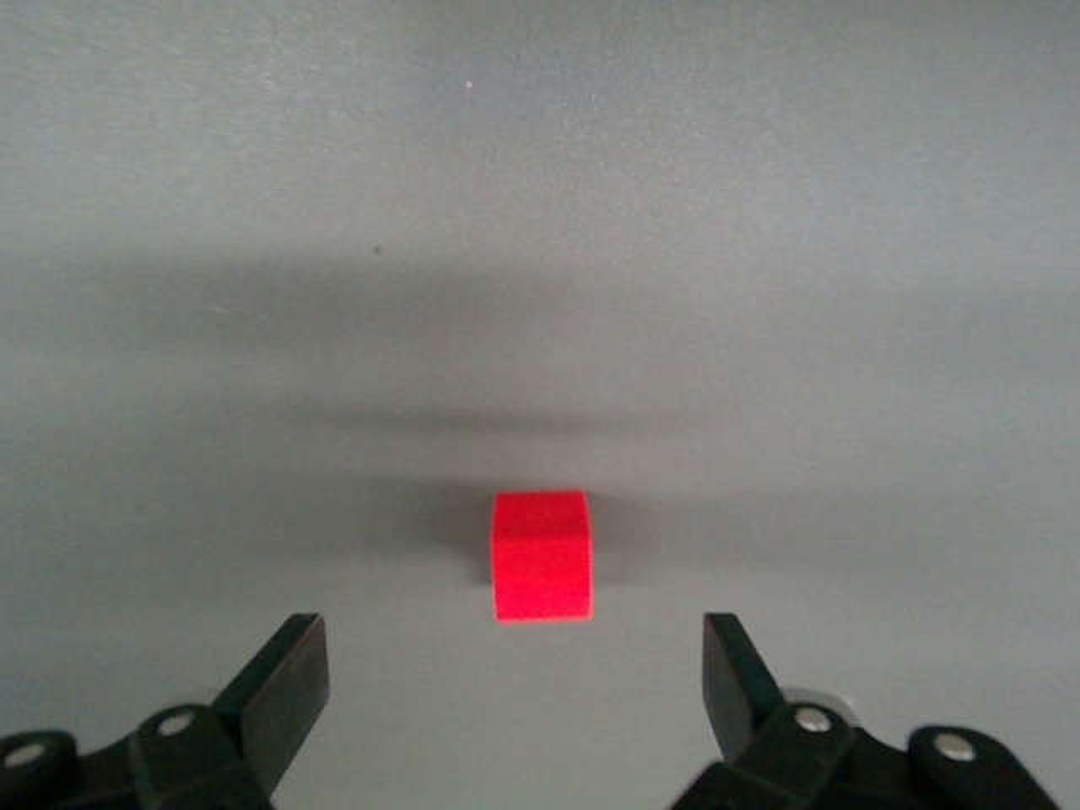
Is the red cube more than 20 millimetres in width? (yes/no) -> Yes
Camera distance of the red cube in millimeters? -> 227 millimetres
